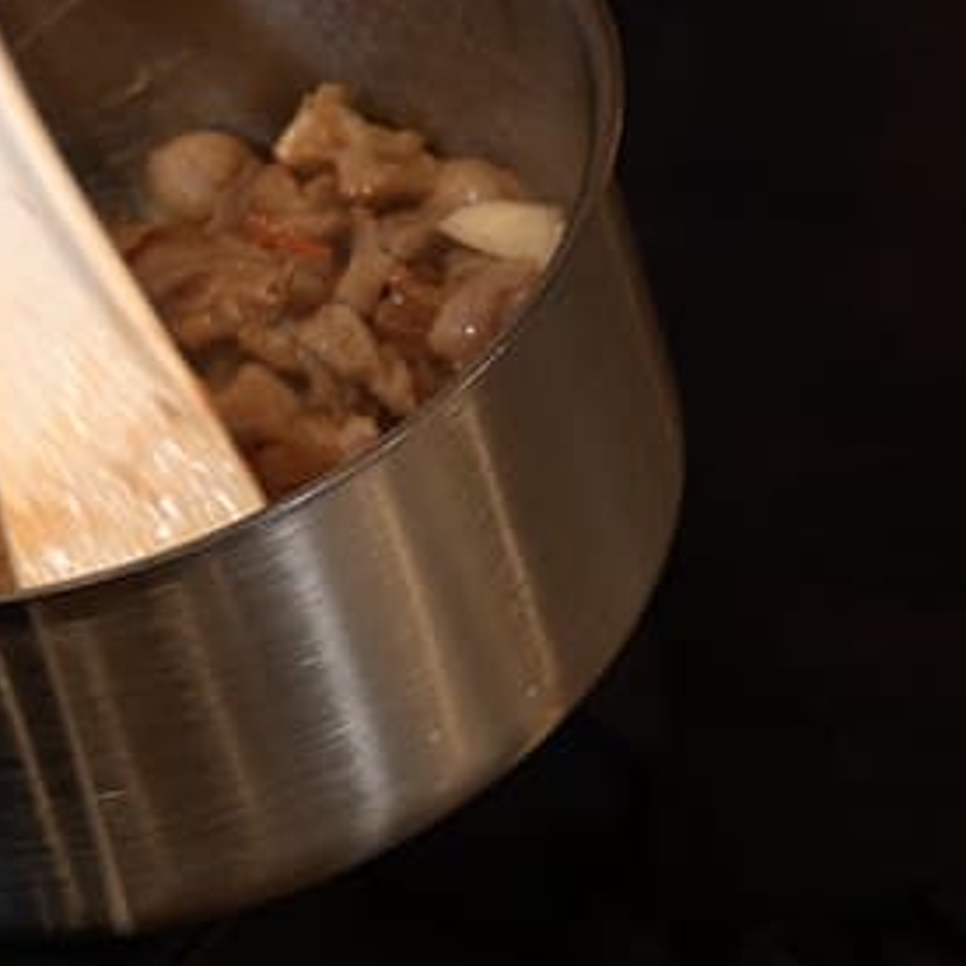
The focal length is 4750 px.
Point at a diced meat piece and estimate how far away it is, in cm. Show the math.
Pixel: (355, 152)
Endpoints: (292, 120), (432, 187)
Apparent span = sqrt((432 - 292)**2 + (187 - 120)**2) = 155 px
Physical span ~ 2.3 cm
Distance = focal length * physical span / apparent span = 4750 * 2.3 / 155 = 70.5 cm
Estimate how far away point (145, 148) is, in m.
0.731
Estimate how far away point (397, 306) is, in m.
0.675
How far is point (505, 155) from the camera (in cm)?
69.2
